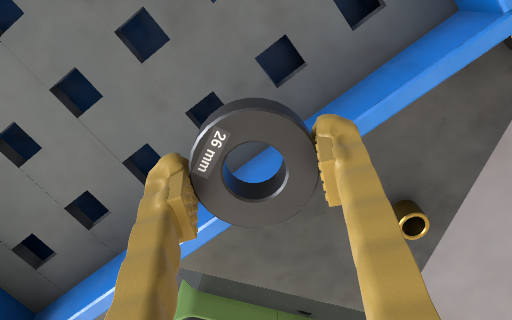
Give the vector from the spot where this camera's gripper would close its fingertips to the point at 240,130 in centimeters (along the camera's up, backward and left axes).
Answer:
(1.3, 1.7, 0.5)

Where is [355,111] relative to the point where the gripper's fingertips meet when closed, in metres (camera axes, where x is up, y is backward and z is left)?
(0.030, -0.063, -0.059)

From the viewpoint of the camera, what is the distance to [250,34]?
10.04 inches

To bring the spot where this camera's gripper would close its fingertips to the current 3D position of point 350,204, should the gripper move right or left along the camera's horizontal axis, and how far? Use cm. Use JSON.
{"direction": "right", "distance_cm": 2.7}

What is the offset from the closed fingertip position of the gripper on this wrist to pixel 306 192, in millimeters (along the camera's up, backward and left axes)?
(-12, 6, -22)

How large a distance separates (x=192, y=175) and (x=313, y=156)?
0.050m

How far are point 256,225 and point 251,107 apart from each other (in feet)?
0.171

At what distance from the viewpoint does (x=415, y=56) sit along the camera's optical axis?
0.242 meters

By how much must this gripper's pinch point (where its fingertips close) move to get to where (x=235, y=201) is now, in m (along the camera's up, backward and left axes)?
(-0.016, 0.005, 0.008)

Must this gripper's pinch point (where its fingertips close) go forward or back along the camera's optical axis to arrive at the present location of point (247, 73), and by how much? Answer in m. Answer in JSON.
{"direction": "forward", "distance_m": 0.091}

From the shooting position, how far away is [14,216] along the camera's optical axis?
301mm

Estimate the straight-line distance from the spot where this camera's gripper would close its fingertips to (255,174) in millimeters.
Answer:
89

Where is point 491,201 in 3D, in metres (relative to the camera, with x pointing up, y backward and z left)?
(-0.107, -1.037, -0.609)

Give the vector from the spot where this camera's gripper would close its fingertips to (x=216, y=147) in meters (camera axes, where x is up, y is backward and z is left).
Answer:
(0.006, 0.016, 0.015)

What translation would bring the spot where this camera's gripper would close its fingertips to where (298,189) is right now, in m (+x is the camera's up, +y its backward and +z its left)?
(-0.011, 0.007, -0.018)

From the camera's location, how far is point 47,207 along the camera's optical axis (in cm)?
29.9

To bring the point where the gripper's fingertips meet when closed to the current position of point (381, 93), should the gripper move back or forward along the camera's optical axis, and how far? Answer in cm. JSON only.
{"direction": "forward", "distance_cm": 5.9}

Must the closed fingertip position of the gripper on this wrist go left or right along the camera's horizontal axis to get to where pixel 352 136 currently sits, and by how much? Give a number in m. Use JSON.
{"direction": "right", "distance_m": 0.037}

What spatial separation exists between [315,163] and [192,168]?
50 mm

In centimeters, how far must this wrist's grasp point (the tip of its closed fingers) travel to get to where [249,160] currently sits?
11.6
